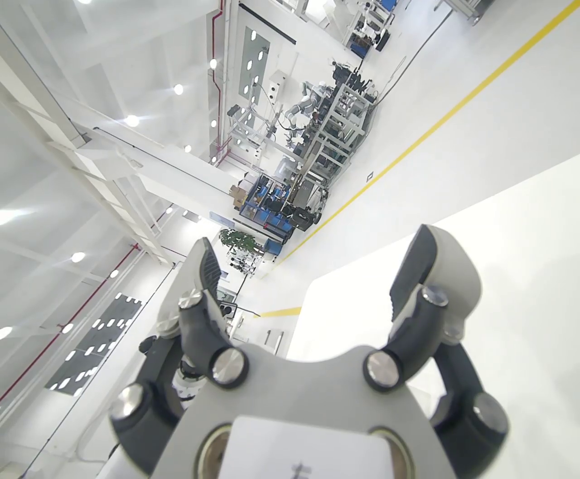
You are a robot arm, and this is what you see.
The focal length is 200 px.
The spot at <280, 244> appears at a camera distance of 597.4 cm.
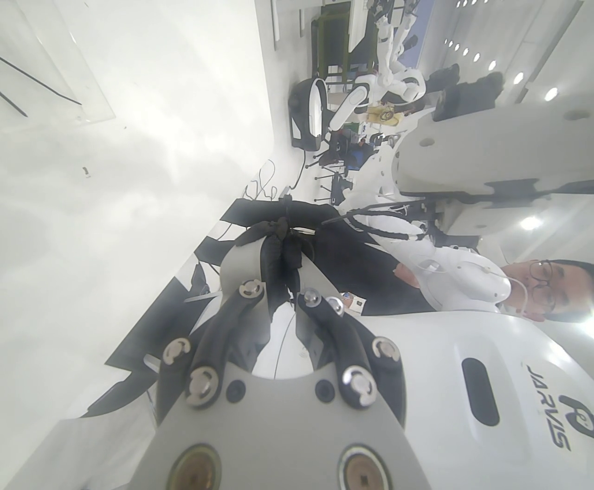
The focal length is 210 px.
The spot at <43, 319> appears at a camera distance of 23.0 cm.
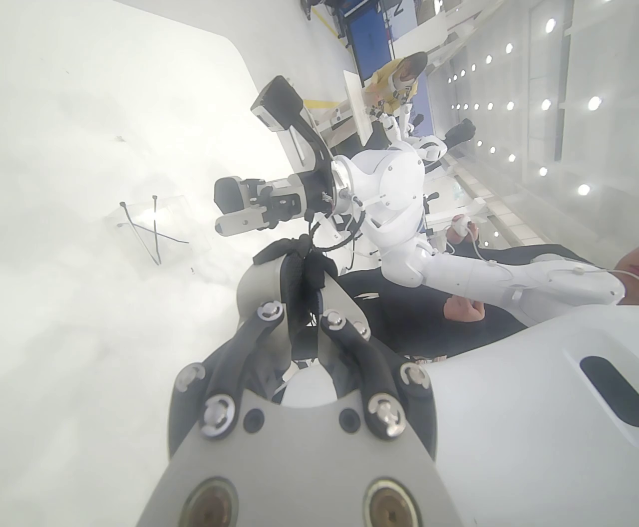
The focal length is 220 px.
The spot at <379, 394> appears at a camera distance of 6.2 cm.
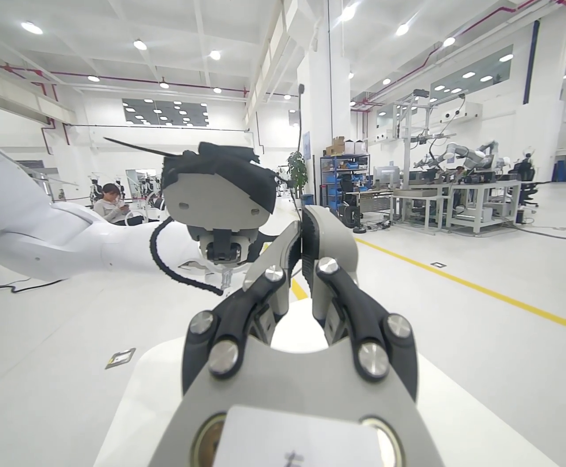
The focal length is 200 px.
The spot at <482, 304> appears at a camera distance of 158.2 cm.
